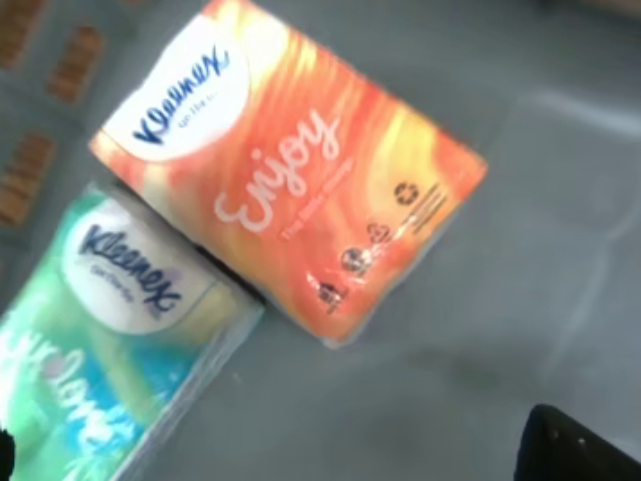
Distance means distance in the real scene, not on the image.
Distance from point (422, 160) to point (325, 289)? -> Around 3.1cm
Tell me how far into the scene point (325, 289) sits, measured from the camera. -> Around 11.5cm
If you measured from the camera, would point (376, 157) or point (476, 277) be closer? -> Point (376, 157)
